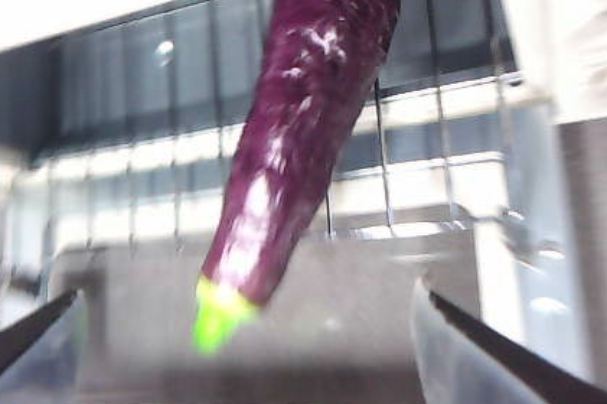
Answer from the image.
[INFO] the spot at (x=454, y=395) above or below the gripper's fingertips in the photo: below
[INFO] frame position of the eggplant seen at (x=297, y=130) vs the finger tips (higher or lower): higher
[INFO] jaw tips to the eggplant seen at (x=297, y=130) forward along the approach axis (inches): 3.9
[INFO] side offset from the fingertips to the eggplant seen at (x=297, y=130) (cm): 1.5 to the right
